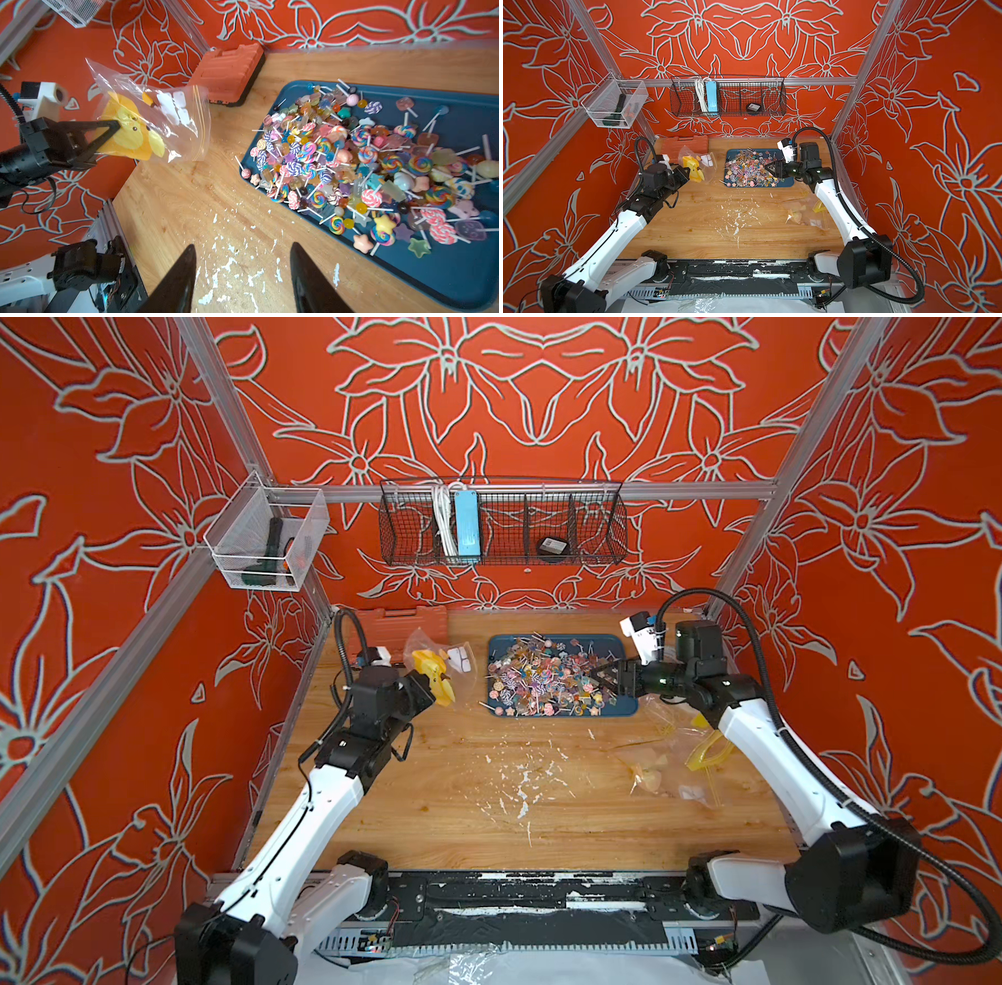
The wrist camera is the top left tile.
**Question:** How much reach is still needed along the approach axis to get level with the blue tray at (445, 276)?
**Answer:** ~6.4 cm.

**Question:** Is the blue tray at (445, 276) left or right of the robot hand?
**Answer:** Right.

